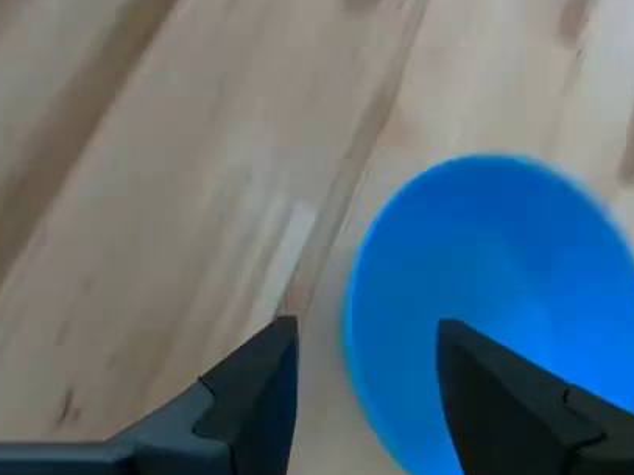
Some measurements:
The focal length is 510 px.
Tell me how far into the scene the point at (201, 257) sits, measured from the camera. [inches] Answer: 7.6 inches
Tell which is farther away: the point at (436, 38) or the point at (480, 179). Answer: the point at (436, 38)
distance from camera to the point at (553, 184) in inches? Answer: 7.3 inches
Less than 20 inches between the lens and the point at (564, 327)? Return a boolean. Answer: true
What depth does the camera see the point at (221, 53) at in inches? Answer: 8.3 inches
